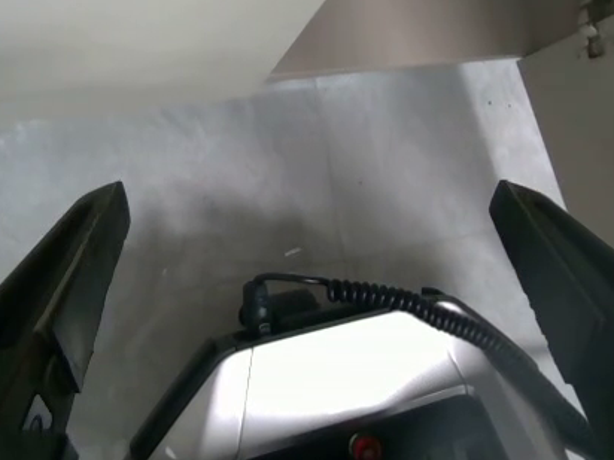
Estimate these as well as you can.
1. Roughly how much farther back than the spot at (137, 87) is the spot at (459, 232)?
32.6 cm behind.
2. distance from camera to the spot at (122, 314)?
I'd say 61.8 cm.
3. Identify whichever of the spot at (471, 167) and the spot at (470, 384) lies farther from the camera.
The spot at (471, 167).
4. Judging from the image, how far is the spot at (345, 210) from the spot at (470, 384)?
They're about 30.7 cm apart.
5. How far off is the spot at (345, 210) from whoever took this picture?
Around 71.9 cm.
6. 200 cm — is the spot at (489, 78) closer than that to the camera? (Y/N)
Y
